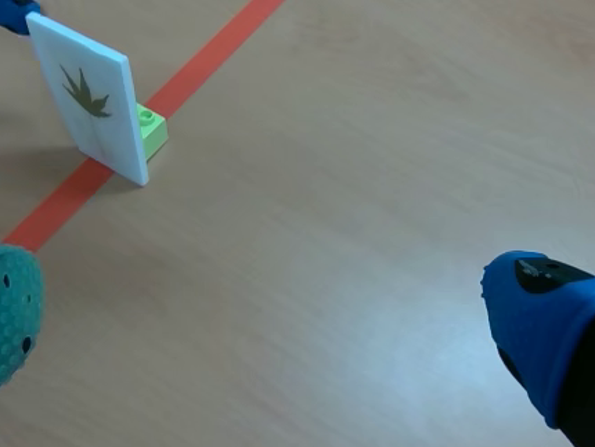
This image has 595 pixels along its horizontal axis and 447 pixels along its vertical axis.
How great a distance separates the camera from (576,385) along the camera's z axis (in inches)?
3.35

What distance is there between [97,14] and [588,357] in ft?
1.36

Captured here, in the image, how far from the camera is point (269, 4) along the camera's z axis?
0.42 m

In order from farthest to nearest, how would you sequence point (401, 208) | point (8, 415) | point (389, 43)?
point (389, 43) > point (401, 208) > point (8, 415)

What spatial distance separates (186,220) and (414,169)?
15.0cm

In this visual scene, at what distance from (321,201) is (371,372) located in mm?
111

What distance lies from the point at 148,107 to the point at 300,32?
0.423 ft

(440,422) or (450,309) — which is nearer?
(440,422)

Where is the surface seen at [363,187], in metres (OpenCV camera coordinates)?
(0.042, -0.023, 0.347)

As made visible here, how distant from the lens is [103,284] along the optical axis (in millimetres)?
303

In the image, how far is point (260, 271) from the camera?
1.029ft

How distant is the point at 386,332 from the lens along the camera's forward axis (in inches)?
11.78

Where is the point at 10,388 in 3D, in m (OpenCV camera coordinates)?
(-0.146, 0.084, 0.272)

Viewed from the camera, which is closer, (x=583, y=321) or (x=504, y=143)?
(x=583, y=321)

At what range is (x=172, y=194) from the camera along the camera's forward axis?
0.34 m

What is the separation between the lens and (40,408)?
268 millimetres

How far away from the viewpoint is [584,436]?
0.274 ft

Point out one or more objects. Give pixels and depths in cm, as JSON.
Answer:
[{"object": "card", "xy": [86, 94], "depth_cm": 28.5}, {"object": "small green block", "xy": [151, 129], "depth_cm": 33.5}]
